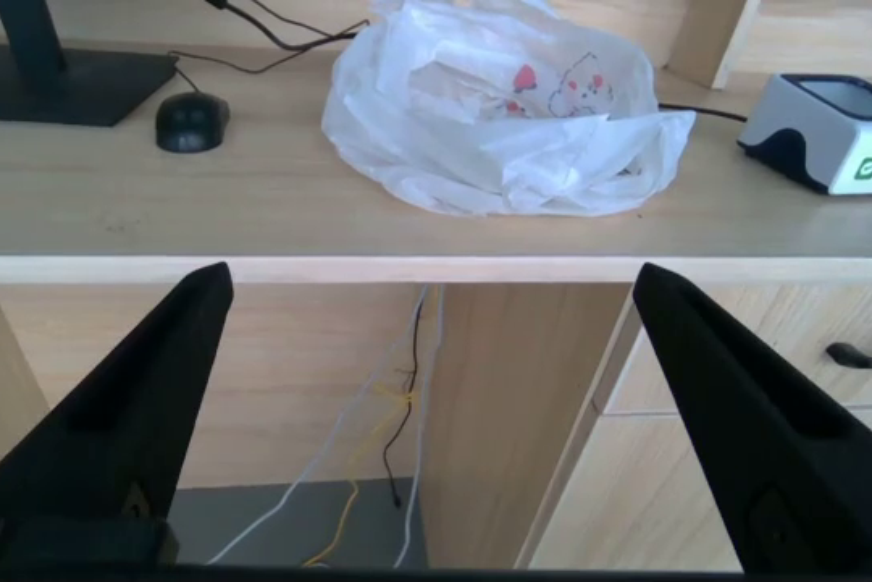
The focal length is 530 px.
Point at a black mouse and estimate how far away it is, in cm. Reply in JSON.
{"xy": [189, 120], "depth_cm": 41.1}
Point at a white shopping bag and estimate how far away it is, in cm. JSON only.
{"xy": [504, 105], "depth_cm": 52.6}
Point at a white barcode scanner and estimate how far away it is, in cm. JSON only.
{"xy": [835, 133], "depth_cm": 40.6}
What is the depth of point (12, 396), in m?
0.898
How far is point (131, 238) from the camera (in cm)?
30.7
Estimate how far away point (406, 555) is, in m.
1.093
